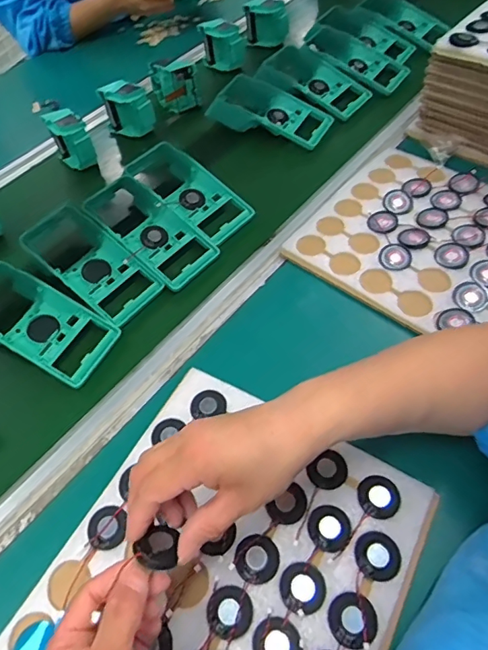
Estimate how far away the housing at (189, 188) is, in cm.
64.0
